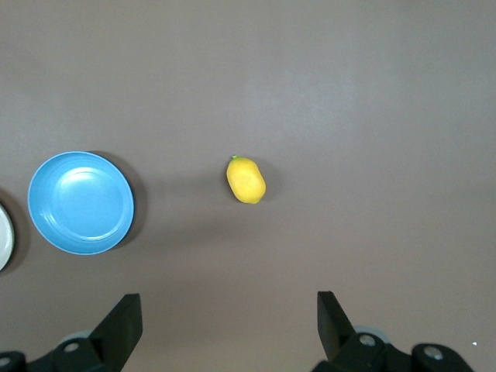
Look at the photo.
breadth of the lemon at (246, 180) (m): 0.060
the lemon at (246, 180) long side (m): 0.094
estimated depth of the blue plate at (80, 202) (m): 0.573
